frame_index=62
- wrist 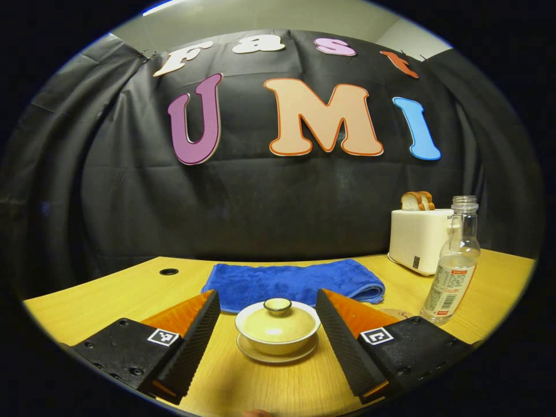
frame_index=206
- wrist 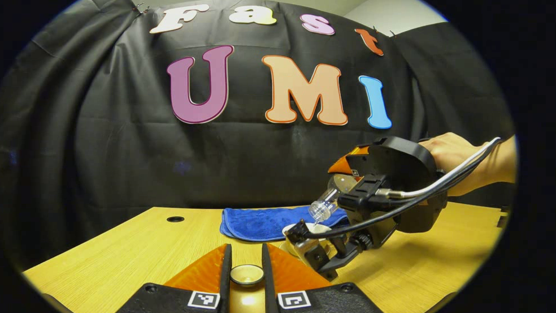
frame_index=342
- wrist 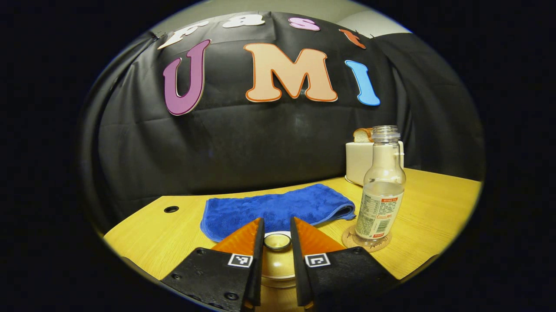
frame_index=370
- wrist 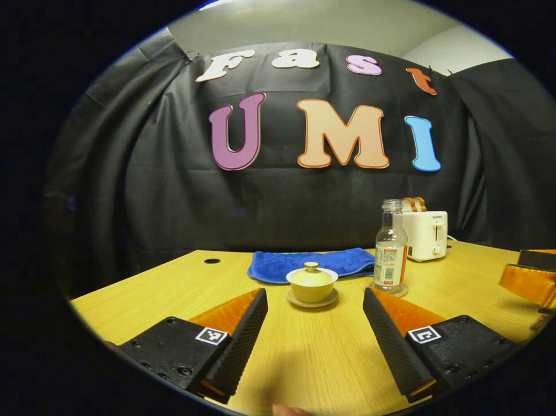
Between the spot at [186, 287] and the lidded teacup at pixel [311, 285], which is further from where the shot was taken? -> spot at [186, 287]
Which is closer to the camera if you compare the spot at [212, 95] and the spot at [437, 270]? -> spot at [437, 270]
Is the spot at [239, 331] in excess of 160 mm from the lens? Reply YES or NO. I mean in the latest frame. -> NO
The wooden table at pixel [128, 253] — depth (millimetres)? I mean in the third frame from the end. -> 183
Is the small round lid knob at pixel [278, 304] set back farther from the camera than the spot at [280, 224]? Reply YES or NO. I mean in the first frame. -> NO
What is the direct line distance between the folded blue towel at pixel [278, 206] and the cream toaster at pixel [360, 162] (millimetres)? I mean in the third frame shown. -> 313
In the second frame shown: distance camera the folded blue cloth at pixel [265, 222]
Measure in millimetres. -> 387
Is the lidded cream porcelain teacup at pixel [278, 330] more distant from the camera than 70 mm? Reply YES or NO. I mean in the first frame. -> YES
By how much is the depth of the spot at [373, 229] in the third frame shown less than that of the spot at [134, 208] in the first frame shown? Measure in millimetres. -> 369
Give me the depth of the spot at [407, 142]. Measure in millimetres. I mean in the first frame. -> 476
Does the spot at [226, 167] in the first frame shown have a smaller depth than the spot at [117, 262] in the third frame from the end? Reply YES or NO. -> NO
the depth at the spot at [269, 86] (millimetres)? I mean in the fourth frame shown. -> 622
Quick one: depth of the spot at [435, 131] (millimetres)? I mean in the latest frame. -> 550
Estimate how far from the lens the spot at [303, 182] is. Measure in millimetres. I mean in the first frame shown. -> 492
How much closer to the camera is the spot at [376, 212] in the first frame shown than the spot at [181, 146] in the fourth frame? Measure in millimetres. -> 172
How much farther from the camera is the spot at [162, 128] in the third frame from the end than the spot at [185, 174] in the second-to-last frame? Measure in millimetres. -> 115
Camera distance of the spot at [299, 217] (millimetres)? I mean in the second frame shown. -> 424
